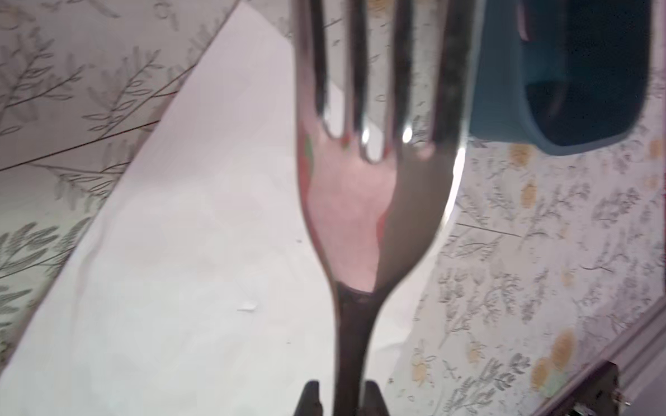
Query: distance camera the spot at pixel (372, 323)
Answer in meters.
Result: I'd say 0.081 m.
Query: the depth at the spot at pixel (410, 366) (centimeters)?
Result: About 27.2 cm from the camera.
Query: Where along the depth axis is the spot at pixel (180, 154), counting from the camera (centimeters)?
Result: Looks like 18.0 cm.
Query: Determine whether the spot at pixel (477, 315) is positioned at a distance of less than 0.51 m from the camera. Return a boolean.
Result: true
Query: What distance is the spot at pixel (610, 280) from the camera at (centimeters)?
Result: 41.0 cm from the camera.
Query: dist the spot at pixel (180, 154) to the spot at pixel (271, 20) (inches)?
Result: Somewhere around 3.2 in.
